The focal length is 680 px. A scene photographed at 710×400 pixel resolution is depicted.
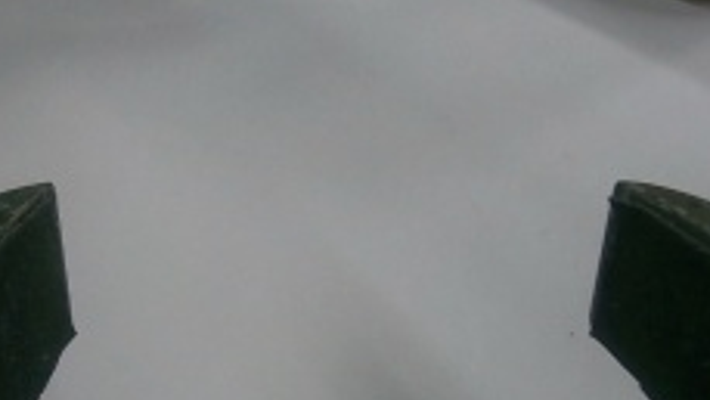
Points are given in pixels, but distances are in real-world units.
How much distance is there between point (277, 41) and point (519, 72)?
0.092m

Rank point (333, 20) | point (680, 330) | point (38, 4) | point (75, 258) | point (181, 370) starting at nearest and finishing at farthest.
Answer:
1. point (680, 330)
2. point (181, 370)
3. point (75, 258)
4. point (333, 20)
5. point (38, 4)

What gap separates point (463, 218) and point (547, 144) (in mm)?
38

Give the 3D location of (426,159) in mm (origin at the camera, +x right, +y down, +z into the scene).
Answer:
(21, -12, 214)

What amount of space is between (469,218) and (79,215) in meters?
0.126

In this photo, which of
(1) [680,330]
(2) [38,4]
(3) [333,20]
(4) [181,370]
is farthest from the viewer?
(2) [38,4]

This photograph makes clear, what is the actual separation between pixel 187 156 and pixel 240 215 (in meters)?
0.036

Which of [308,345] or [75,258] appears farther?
[75,258]

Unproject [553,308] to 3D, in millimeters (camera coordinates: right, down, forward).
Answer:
(49, 28, 174)

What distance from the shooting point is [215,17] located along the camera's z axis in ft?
0.930

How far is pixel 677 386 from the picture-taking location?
0.295 feet

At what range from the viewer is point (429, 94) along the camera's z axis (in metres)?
0.233

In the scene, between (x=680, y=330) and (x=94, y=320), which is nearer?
(x=680, y=330)

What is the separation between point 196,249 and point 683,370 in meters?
0.144

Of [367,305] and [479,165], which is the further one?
[479,165]

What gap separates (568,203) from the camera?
196 mm

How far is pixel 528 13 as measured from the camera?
0.256 m

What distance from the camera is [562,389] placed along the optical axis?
0.159 metres

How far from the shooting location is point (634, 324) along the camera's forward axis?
0.098m

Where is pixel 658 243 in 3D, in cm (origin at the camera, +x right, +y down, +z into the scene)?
(3.9, 0.6, 9.2)

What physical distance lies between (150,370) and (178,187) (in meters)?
0.067

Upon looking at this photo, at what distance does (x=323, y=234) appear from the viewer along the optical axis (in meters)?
0.199

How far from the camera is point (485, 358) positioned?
0.167 metres
